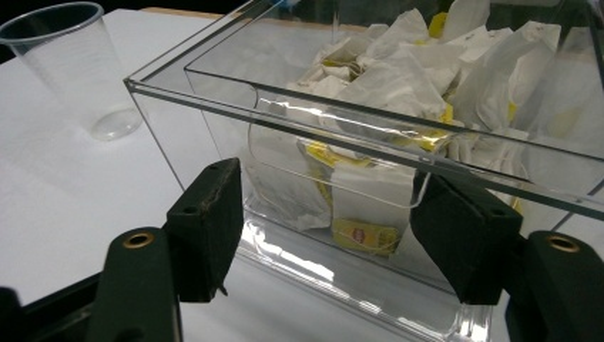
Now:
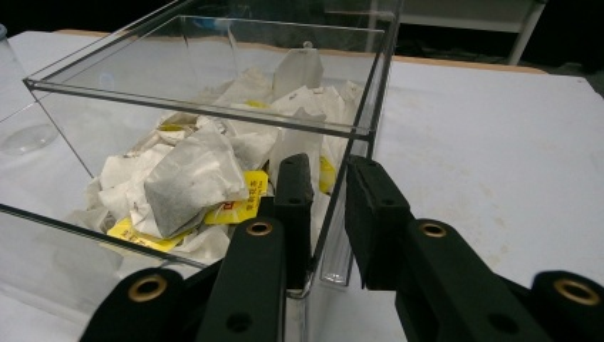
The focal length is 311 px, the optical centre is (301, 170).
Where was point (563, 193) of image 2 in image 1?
out of view
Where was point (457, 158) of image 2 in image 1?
out of view
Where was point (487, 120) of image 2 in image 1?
out of view
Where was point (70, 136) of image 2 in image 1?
[167, 145]
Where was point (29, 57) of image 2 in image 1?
[119, 36]
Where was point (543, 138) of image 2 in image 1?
out of view
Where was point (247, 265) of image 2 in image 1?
on the gripper
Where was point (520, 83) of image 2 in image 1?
out of view
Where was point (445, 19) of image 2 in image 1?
out of view
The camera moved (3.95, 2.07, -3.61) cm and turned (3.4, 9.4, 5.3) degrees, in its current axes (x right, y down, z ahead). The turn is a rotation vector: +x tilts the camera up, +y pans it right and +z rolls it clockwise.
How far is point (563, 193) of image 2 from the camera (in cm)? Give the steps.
In image 1: out of view, so can't triangulate
Estimated depth ≈ 22.5 cm
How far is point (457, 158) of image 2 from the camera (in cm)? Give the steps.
In image 1: out of view, so can't triangulate
Estimated depth ≈ 25.3 cm
